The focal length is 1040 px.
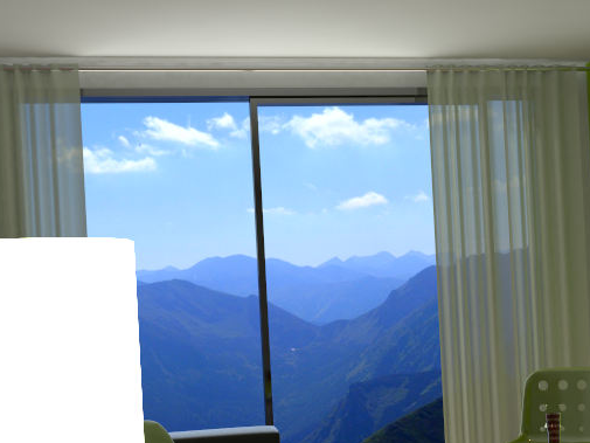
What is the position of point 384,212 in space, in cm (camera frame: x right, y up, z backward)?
(111, 12, -1279)

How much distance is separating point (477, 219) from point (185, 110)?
22.3 ft

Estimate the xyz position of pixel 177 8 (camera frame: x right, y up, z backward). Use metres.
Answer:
(-0.58, 1.06, -5.40)

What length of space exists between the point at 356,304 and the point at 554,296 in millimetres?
6223

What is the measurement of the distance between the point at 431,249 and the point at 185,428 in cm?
367

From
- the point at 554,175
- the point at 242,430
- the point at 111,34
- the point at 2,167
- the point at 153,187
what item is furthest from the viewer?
the point at 153,187

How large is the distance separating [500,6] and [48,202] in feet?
9.34

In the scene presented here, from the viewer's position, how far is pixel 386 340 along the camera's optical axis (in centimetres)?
1268

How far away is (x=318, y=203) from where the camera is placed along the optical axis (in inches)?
506

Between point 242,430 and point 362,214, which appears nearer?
point 242,430

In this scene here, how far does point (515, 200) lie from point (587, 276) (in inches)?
29.2

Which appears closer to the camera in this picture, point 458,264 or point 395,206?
point 458,264

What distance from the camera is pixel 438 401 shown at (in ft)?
41.0

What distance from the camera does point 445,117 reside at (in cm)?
664

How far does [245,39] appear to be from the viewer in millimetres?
6036

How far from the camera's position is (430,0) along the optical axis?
5.34 meters

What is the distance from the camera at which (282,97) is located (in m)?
6.67

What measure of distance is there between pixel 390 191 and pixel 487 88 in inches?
242

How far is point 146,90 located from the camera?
6530mm

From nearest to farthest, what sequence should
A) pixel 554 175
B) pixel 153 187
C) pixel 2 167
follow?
pixel 2 167, pixel 554 175, pixel 153 187

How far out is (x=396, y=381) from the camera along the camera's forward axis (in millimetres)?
12623

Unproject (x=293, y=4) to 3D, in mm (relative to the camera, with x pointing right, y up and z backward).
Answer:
(2, 1092, -5359)
